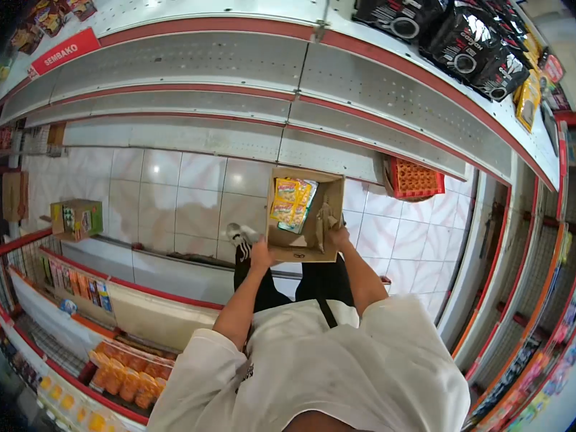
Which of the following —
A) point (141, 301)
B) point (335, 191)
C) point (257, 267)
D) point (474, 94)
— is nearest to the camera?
point (474, 94)

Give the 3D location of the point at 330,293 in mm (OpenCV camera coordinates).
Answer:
(135, 251, 676)

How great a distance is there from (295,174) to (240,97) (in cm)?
35.6

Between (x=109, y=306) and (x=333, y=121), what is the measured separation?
1439 mm

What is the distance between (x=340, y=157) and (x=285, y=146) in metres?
0.293

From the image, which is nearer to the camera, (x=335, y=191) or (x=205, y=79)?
(x=205, y=79)

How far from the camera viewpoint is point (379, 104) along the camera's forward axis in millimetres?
449

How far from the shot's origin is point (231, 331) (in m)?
0.387

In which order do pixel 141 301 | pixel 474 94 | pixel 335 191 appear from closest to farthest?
pixel 474 94 < pixel 335 191 < pixel 141 301

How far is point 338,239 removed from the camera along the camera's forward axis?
26.78 inches

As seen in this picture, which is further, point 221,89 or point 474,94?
point 221,89

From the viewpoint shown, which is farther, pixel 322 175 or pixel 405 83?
pixel 322 175

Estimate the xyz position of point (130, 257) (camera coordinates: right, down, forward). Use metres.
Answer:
(-1.020, 0.264, 1.149)

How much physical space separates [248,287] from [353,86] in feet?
1.769

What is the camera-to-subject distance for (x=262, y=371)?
26.0cm

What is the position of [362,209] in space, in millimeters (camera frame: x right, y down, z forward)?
(478, -41, 1372)

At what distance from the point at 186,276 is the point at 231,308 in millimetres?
961

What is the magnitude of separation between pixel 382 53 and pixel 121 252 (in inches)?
62.41

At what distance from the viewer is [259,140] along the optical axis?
1071mm

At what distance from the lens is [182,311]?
35.56 inches

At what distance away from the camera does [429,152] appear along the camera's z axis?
760 mm

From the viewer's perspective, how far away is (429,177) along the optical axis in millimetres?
1055

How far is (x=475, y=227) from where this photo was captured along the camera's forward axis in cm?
144.8
